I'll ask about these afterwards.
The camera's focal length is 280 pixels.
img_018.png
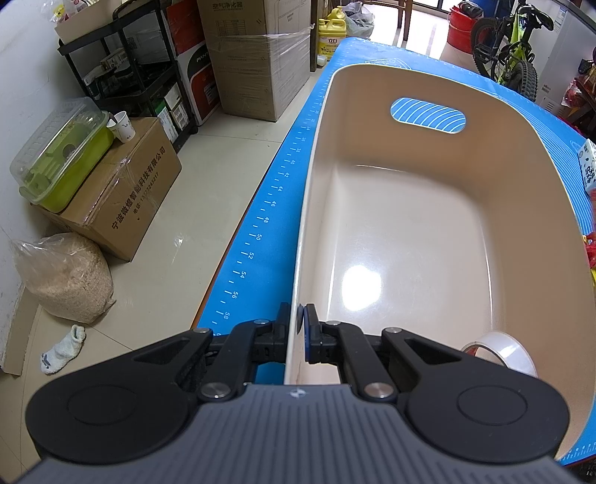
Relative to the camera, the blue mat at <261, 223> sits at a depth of 10 inches.
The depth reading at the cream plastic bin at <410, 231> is 10 inches.
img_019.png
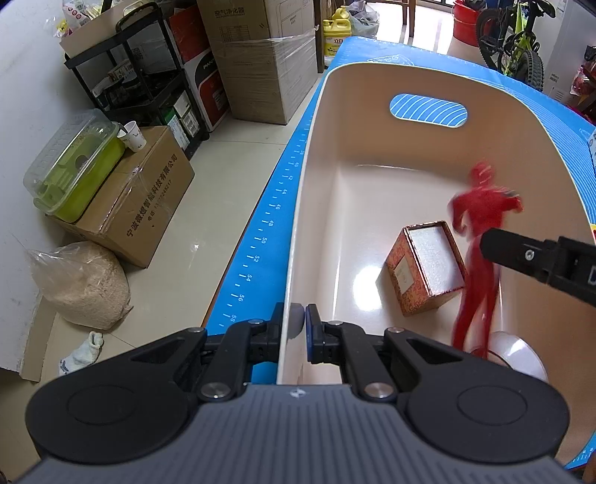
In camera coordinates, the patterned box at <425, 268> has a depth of 7 inches.
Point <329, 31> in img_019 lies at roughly 42 inches from the camera.
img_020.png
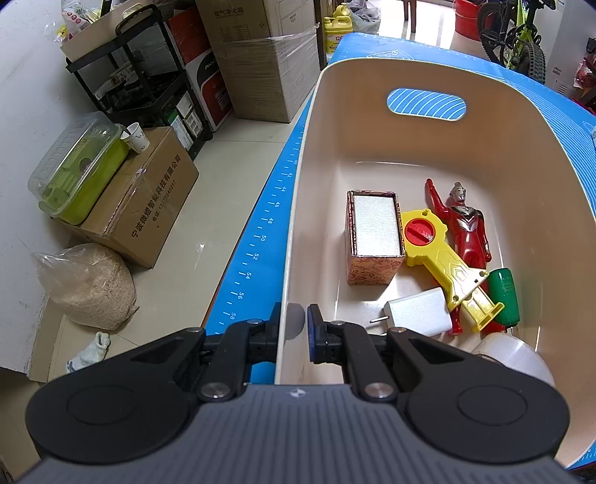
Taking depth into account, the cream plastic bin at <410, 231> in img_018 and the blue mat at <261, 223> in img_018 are 6 inches apart.
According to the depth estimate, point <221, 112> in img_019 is 41 inches from the camera.
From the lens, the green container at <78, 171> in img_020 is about 23 inches away.
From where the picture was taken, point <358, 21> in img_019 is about 48 inches away.
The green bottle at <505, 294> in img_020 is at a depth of 7 inches.
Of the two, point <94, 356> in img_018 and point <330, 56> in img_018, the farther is point <330, 56> in img_018.
